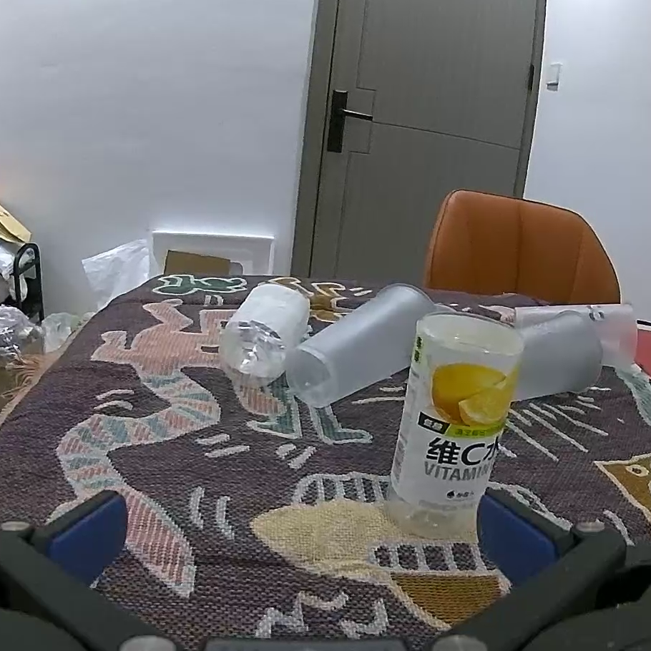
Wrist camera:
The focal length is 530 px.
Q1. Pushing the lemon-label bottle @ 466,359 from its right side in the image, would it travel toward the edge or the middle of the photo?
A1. the middle

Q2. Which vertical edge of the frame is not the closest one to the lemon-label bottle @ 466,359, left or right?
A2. left

